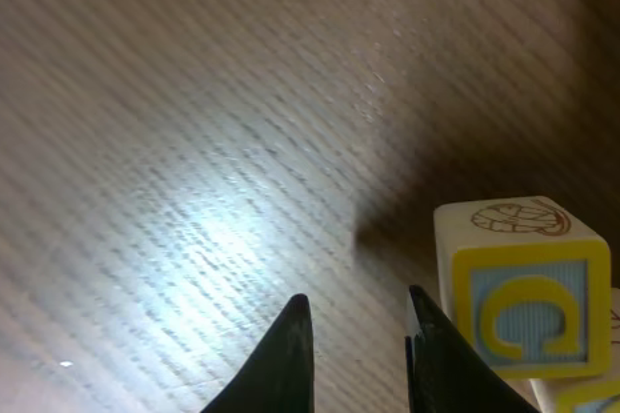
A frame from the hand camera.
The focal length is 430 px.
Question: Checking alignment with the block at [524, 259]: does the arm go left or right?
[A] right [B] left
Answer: [A]

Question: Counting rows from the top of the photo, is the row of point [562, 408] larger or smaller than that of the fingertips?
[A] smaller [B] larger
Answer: [B]

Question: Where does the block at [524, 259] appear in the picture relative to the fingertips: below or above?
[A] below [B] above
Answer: [B]

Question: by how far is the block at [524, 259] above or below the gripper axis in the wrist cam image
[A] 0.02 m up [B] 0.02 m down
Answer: [A]

